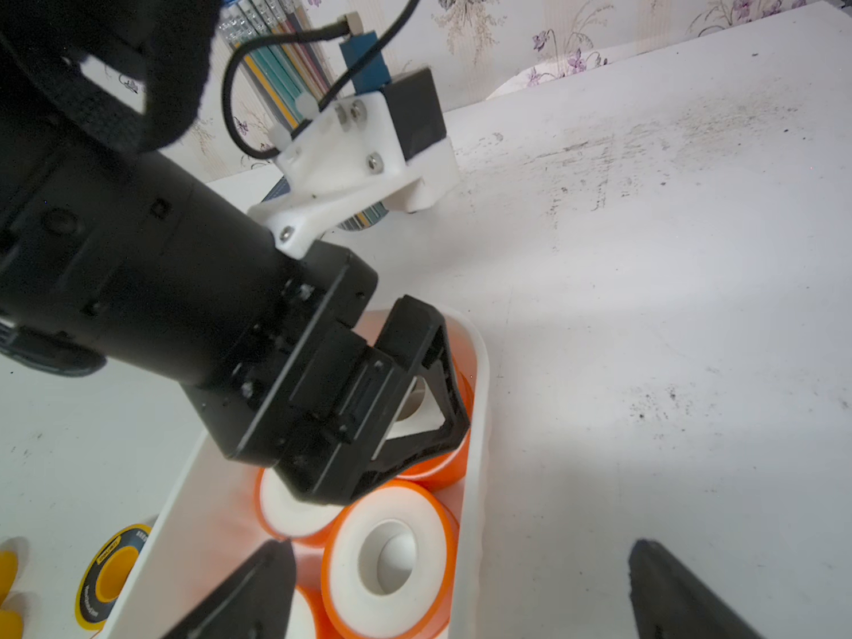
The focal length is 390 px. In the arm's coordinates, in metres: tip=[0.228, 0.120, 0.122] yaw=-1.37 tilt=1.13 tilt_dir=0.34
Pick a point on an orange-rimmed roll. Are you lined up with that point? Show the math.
Orange-rimmed roll: at (297, 521)
Going straight down, the gripper lands at: (523, 609)
Offset right in the image ~ -0.117 m
Offset up in the image ~ 0.037 m
Image right, in the arm's axes = (cos(yaw), sin(yaw)) = (cos(-1.37), sin(-1.37)) = (0.199, -0.980)
Image up, in the arm's axes = (-sin(yaw), cos(yaw)) = (0.980, 0.199)
Move = offset right * image right + offset up * image up = -0.117 * (0.199, -0.980) + 0.037 * (0.980, 0.199) = (0.013, 0.122) m
Target = tip + move = (0.228, 0.120) + (0.013, 0.122) = (0.241, 0.242) m
Distance to move = sqrt(0.013**2 + 0.122**2) = 0.123 m
Lined up (within 0.02 m)? 0.123 >= 0.02, so no
